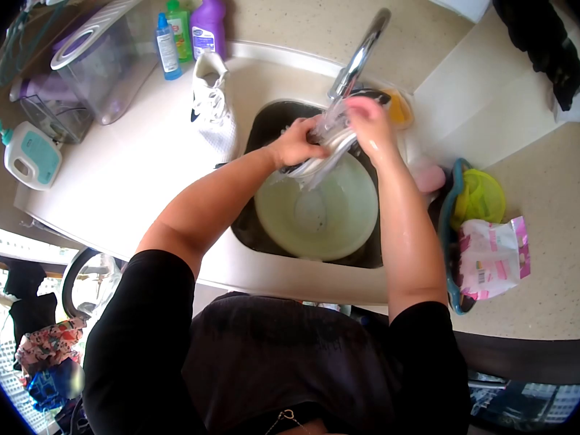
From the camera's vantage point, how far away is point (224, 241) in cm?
40.1

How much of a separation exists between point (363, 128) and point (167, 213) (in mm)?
284

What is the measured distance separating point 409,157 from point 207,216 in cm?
51.8

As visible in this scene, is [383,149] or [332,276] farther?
[332,276]

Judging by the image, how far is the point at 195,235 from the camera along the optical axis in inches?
10.14

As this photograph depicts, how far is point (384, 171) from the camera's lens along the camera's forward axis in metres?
0.279

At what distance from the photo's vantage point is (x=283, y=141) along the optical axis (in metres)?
0.355

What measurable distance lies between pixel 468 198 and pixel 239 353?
0.606 metres

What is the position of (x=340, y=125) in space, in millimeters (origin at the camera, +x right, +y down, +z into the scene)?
(90, -163, 368)

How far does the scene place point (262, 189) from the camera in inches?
20.32

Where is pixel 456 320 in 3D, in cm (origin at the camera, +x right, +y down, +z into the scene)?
(45.5, 28.9, 43.7)

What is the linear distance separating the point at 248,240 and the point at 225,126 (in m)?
0.291

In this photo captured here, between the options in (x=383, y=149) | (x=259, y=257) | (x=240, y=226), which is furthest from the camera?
(x=240, y=226)

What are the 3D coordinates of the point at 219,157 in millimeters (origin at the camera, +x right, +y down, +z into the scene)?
(-127, -107, 377)

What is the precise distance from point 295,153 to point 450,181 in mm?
460

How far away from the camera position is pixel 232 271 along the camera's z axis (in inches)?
15.39

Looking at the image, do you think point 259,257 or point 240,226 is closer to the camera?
point 259,257

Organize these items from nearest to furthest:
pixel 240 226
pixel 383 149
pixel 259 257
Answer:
pixel 383 149 < pixel 259 257 < pixel 240 226

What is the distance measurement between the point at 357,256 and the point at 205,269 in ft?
1.278

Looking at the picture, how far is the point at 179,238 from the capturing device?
9.44 inches

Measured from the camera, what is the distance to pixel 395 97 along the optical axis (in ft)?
1.694

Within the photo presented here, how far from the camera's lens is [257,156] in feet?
1.090
